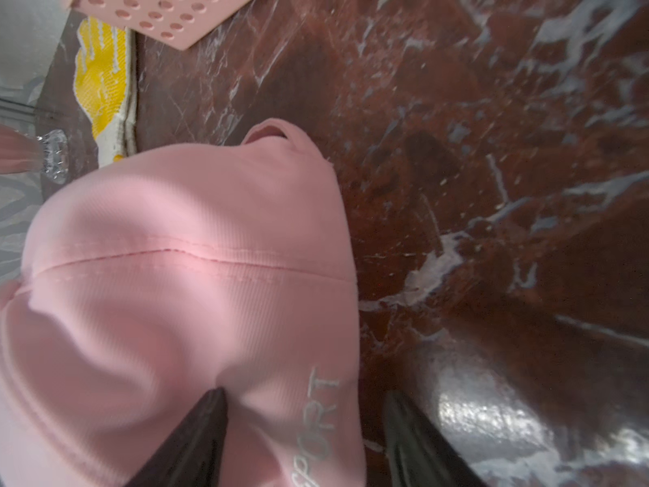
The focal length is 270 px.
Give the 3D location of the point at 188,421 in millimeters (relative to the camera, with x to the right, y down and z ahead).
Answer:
(-38, 47, 73)

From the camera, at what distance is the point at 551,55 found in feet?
0.353

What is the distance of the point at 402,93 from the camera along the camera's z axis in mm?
137

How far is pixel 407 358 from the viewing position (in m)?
0.141

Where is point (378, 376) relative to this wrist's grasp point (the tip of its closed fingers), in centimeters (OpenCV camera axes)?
(3.6, 1.6, 5.6)

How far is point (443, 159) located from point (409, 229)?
3.3 centimetres

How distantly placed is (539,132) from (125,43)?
371mm

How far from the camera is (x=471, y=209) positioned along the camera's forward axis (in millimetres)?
123

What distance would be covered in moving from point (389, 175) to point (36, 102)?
92.2 centimetres

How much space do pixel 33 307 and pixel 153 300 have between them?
0.122 ft

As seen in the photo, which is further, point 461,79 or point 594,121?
point 461,79

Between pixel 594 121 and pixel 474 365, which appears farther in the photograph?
pixel 474 365

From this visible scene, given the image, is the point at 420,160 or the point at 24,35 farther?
the point at 24,35

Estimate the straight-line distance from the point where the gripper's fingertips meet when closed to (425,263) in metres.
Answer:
0.080

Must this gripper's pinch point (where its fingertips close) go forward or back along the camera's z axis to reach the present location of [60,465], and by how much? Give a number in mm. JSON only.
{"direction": "back", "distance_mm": 27}

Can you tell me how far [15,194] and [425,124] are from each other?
926 millimetres

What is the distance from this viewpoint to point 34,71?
53.5 cm

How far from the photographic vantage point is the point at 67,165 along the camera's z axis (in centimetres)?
45.7

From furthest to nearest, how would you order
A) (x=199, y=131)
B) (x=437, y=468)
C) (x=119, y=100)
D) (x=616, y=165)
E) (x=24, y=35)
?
(x=24, y=35), (x=119, y=100), (x=199, y=131), (x=616, y=165), (x=437, y=468)

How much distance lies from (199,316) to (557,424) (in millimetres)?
139

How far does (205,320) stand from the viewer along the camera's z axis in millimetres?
86

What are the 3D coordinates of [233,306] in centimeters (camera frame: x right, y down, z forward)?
(-2.9, 1.9, 8.5)

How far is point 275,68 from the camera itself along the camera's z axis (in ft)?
0.589

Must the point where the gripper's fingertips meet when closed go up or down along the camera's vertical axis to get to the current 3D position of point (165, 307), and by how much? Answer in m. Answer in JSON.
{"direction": "up", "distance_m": 0.032}

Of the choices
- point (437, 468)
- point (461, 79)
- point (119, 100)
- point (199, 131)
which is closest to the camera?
point (437, 468)

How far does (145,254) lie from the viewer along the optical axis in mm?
87

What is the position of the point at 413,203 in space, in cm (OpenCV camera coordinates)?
(4.2, -1.8, 13.6)
